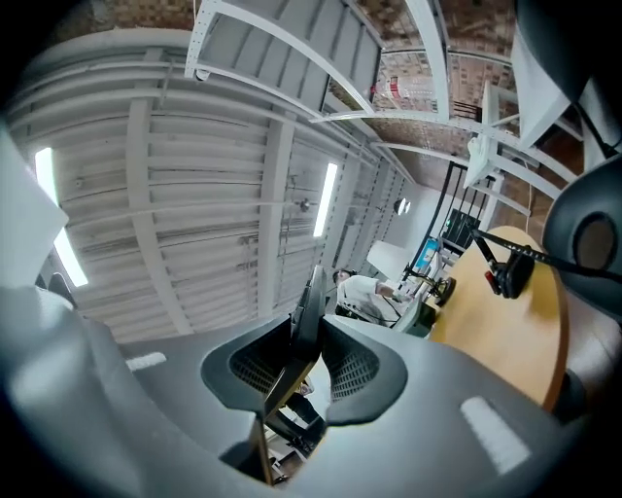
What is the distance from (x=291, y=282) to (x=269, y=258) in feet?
4.883

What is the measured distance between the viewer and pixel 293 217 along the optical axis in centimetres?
271.3

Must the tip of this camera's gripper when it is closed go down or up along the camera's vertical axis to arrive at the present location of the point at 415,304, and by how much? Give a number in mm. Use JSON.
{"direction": "down", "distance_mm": 187}

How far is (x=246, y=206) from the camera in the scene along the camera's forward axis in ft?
6.599

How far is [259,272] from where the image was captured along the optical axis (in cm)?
264.0

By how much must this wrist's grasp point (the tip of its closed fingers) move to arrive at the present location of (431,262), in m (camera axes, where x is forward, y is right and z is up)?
(1.330, 1.428, -0.139)

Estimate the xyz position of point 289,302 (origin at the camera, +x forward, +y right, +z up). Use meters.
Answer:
(3.999, -0.606, -1.602)

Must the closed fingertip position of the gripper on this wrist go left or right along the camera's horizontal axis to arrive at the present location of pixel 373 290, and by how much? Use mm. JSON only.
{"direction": "right", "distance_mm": 552}

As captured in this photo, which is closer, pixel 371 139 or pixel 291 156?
pixel 291 156

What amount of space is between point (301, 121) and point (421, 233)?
16.691 feet

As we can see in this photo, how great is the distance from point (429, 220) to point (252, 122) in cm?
563.8

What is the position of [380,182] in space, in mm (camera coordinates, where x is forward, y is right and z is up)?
(3973, 2113, 1915)

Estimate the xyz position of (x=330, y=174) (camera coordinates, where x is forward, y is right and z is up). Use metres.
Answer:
(2.026, 0.303, 1.052)

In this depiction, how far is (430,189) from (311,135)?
14.785ft

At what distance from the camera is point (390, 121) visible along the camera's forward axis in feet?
5.475

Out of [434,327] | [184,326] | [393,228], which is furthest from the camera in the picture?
[393,228]

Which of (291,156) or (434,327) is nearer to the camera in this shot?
(434,327)

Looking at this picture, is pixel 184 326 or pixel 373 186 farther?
pixel 373 186

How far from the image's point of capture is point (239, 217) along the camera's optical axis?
2014 mm

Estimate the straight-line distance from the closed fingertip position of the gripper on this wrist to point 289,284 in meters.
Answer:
3.673

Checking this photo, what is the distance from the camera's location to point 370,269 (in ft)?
15.571

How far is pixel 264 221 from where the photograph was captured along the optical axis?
7.012 feet

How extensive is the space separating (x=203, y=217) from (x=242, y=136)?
1.155m

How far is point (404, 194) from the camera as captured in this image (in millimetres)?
4601

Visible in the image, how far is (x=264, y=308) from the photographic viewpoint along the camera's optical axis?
2908mm

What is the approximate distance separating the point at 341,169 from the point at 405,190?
319.1 centimetres

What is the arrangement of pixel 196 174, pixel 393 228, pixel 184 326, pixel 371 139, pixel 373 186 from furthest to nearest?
1. pixel 393 228
2. pixel 373 186
3. pixel 371 139
4. pixel 184 326
5. pixel 196 174
